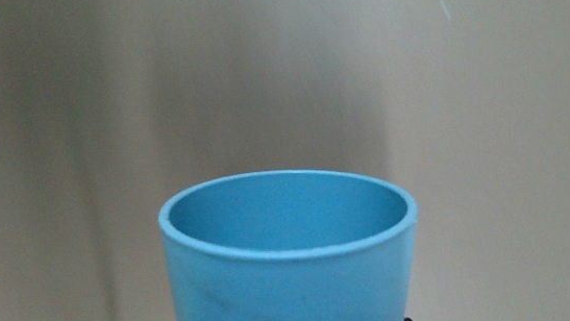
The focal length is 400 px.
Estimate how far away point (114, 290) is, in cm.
24.6
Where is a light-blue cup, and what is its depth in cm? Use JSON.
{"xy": [288, 262], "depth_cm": 10.0}
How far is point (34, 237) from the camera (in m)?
0.248
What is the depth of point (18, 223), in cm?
24.8
